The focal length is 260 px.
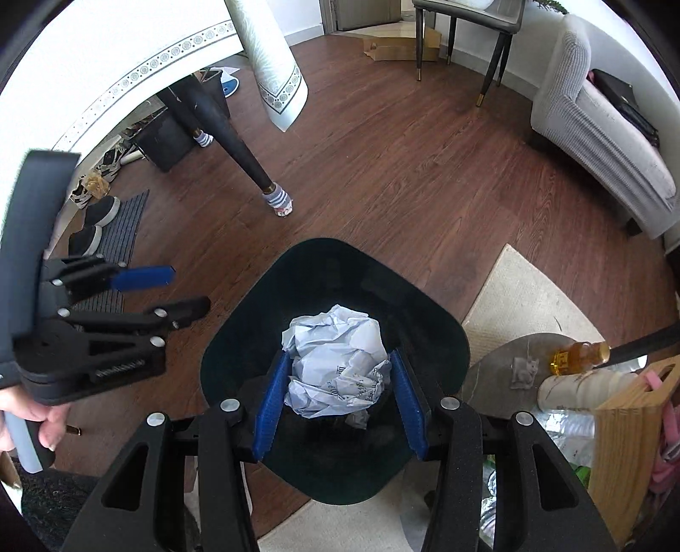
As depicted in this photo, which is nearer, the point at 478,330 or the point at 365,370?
the point at 365,370

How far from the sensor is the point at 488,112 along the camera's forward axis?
757 millimetres

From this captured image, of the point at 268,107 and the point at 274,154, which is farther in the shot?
the point at 274,154

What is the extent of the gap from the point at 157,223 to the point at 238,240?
13.78 inches

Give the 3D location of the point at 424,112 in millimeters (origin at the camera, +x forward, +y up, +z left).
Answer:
(757, 632, -309)

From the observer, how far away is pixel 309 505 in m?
0.388

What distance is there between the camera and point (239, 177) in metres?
0.698

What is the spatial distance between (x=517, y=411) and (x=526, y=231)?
0.482 meters

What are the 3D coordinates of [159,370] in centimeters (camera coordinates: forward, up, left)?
(10.4, -4.3, 9.1)

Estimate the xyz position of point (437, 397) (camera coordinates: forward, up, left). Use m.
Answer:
(0.079, -0.038, -0.034)

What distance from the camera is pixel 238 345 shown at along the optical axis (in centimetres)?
27.5

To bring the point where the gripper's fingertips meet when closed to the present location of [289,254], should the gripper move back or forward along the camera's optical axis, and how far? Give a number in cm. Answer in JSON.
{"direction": "forward", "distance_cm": 13.8}

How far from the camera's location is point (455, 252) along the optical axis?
0.554m

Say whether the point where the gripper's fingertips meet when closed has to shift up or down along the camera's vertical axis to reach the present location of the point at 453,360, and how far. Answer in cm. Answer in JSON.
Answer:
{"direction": "down", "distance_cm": 3.5}

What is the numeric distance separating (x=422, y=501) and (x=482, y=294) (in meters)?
0.427

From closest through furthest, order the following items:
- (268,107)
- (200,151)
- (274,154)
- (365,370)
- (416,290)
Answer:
(365,370) → (416,290) → (268,107) → (274,154) → (200,151)

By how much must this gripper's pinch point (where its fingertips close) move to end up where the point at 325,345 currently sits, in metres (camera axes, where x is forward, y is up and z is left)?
(-0.021, 0.011, 0.007)

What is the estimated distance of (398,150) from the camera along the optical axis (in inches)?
26.93

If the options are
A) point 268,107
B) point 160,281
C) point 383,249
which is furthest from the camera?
point 383,249

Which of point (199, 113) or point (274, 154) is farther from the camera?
point (274, 154)

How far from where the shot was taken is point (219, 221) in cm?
64.4

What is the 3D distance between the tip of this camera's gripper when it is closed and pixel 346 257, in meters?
0.163

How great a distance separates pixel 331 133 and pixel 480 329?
0.710 meters

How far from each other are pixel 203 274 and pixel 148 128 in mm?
577

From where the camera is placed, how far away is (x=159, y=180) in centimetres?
75.9

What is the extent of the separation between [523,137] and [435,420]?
43.84 inches

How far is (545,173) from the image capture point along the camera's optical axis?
2.066ft
